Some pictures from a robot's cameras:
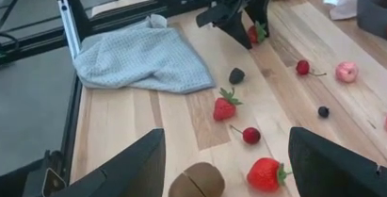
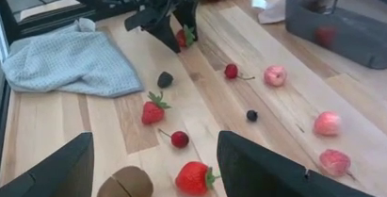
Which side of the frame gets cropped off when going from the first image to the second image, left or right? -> left
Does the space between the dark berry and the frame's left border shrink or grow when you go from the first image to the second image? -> shrink
